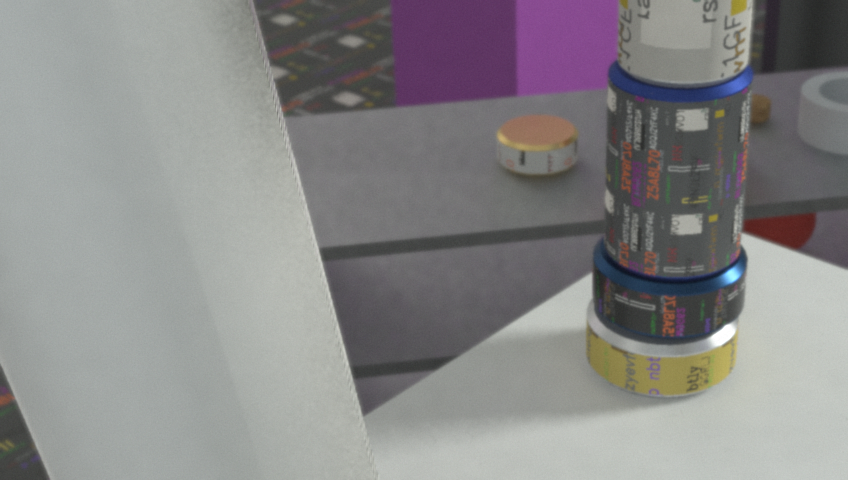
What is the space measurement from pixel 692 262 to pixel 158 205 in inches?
19.92

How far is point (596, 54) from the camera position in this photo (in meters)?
3.172

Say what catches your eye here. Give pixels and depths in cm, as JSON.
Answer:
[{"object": "can", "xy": [675, 175], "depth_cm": 71.7}]

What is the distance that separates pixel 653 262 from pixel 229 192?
48.9cm

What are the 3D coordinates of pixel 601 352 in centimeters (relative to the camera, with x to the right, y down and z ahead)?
(9.8, 6.2, 78.3)

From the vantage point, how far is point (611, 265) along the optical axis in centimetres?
76.9

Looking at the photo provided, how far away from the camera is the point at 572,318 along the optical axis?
0.854 m

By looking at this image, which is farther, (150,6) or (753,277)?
(753,277)

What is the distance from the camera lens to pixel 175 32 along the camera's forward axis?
10.39 inches

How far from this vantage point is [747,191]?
4.612 feet

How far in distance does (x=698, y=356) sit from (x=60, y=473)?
1.642 feet

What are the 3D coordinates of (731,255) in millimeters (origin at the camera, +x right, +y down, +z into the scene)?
(164, 8, 753)

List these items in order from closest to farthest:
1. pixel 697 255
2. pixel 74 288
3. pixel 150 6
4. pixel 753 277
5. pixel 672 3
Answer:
pixel 150 6, pixel 74 288, pixel 672 3, pixel 697 255, pixel 753 277

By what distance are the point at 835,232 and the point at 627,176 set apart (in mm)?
949

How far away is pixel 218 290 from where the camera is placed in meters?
0.289

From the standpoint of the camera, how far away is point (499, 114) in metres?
1.597

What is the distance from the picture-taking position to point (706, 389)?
0.776 meters

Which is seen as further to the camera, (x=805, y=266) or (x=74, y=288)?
(x=805, y=266)
